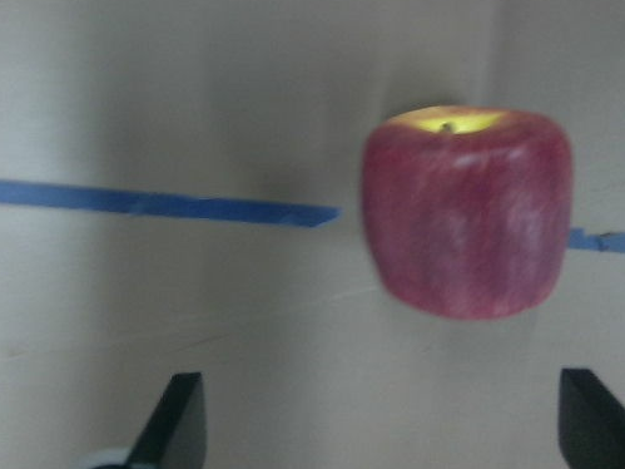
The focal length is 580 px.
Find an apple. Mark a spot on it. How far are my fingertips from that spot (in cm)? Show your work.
Where the fingertips would meet: pixel (377, 382), depth ≈ 16.0 cm
Apple: pixel (467, 184), depth ≈ 18.3 cm
Forward = object depth − fingertip depth = 18.3 − 16.0 = 2.3 cm
Right of the fingertips ≈ 3.0 cm
Down from the fingertips ≈ -5.4 cm
Distance = √(forward² + right² + down²) = √(2.3² + 3.0² + (-5.4)²) = 6.6 cm
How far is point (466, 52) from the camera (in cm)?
23.6
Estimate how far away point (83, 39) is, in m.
0.222
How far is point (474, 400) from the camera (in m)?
0.277
